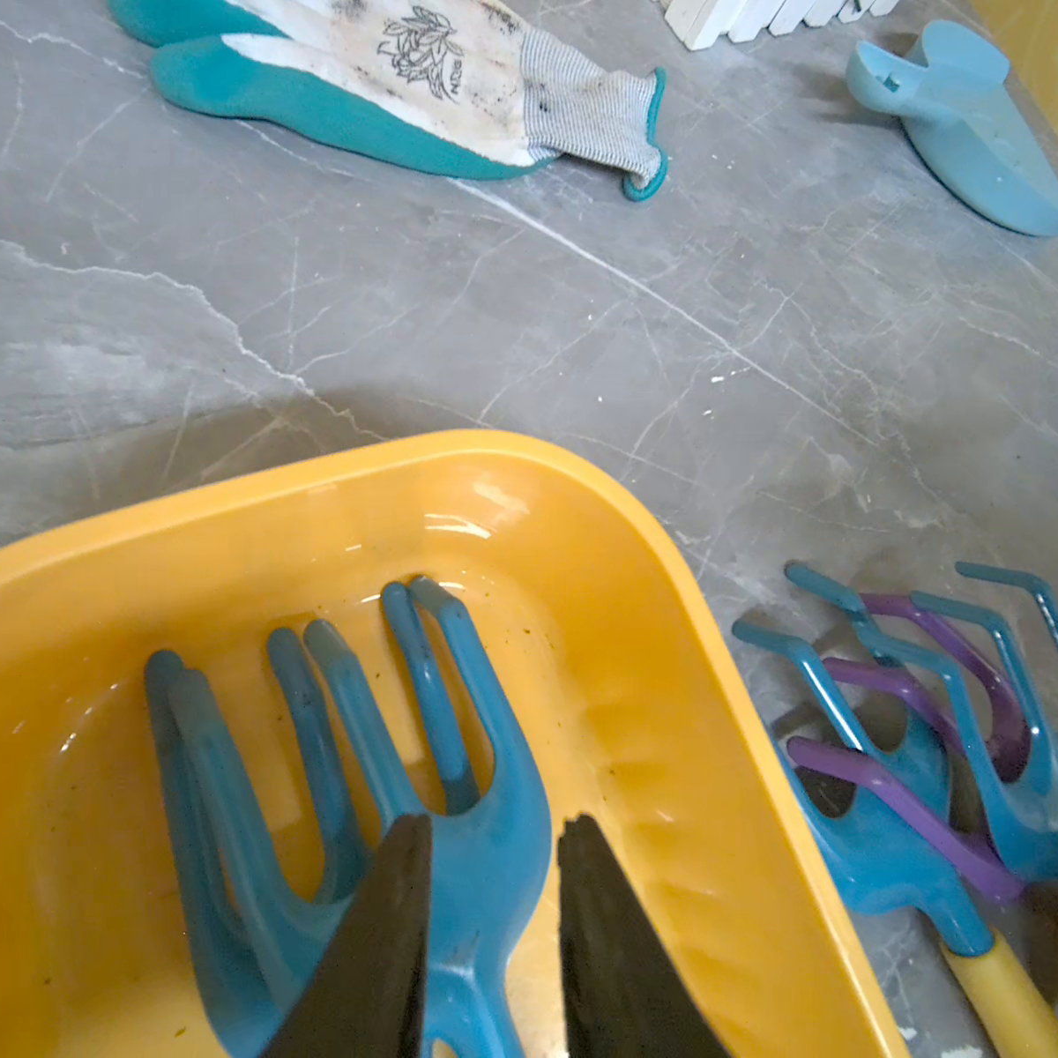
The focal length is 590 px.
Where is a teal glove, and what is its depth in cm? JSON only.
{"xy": [437, 85], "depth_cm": 23.7}
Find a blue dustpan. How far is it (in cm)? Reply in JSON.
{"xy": [978, 174], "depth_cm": 33.5}
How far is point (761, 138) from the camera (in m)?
0.314
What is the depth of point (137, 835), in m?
0.143
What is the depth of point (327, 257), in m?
0.214
